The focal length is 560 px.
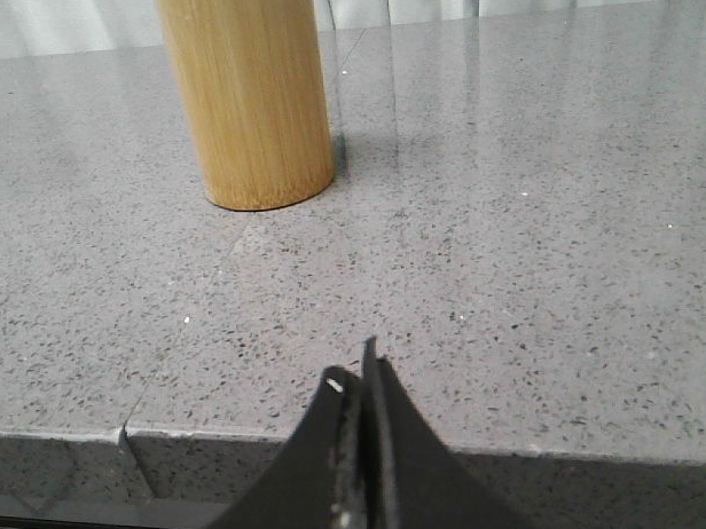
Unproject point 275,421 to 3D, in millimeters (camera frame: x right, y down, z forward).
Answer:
(-26, 52, 189)

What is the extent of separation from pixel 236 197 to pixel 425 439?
0.831 feet

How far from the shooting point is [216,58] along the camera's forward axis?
27.4 centimetres

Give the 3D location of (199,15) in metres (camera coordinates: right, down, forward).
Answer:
(-0.072, -0.117, 0.264)

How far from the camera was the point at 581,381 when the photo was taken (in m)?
0.189

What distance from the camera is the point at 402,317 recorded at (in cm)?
22.7

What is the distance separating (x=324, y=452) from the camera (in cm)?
8.1

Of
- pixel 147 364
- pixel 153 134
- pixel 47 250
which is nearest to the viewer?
pixel 147 364

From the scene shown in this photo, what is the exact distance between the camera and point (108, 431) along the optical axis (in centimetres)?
19.4

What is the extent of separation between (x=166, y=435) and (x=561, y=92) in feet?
1.233

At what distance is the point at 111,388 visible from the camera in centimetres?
21.2

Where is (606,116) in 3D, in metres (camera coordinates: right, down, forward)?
(0.170, -0.099, 0.380)

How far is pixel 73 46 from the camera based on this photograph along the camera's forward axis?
0.792 metres

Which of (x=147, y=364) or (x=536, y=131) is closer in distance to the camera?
(x=147, y=364)

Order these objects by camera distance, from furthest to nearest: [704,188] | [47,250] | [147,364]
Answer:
[47,250] > [704,188] > [147,364]

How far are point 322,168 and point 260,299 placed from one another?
11.0cm

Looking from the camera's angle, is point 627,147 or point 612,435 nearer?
point 612,435

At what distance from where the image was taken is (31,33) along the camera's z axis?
79.0cm

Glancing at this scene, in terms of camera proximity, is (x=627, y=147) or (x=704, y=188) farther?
(x=627, y=147)

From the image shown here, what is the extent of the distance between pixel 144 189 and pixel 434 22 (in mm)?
476

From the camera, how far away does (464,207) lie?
0.297 meters

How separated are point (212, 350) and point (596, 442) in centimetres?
13.9

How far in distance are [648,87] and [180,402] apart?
0.393 m
